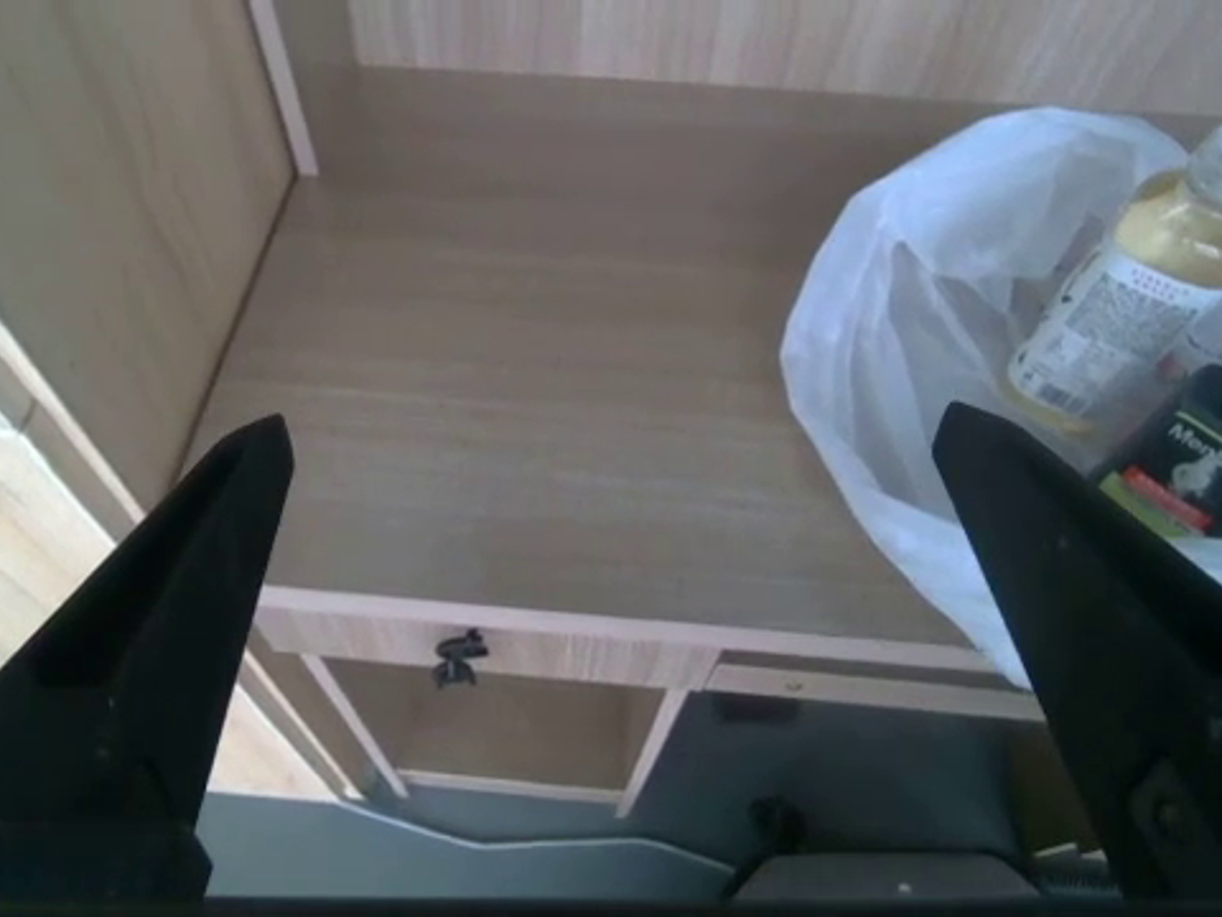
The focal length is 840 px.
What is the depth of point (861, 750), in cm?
108.4
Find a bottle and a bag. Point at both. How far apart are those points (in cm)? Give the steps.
Bottle: pixel (1185, 245), depth: about 38.5 cm
Bag: pixel (958, 240), depth: about 52.4 cm
Offset in the image plane: about 5.3 cm
Depth offset = 52.4 - 38.5 = 13.9 cm
Straight-line distance = sqrt(offset in the image plane^2 + depth offset^2) = sqrt(5.3^2 + 13.9^2) = 14.9 cm
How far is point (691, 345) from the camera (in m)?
0.523
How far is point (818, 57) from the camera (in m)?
0.645
